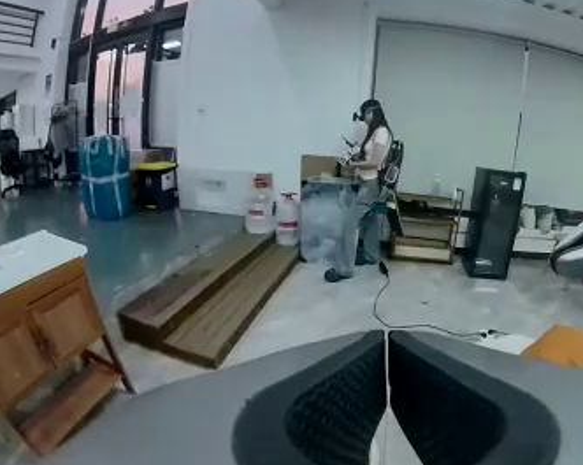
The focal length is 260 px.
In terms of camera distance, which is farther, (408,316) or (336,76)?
(336,76)

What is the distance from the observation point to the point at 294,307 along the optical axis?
1950 mm

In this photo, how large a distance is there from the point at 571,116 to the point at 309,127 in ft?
10.192

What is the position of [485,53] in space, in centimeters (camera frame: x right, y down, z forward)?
(196.3, -197.9, 193.2)

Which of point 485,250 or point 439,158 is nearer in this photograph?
point 485,250

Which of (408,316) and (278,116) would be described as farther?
(278,116)

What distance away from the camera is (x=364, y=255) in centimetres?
248.5

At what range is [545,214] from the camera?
6.580 ft

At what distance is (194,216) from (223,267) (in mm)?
1184

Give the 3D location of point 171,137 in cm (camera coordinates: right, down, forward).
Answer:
(-178.4, -129.7, 377.8)

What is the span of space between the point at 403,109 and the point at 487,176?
1210mm

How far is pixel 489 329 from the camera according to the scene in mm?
1432

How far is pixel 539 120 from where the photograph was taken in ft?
6.192

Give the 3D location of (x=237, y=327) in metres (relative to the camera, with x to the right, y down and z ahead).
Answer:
(-0.336, 0.565, 1.640)

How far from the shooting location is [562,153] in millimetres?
1863

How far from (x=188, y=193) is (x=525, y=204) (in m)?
4.042

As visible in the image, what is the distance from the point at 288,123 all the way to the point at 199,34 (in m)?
1.691

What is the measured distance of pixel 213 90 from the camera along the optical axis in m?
2.978

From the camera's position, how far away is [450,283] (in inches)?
80.60

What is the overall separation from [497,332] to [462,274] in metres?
0.868

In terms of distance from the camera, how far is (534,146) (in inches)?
78.70
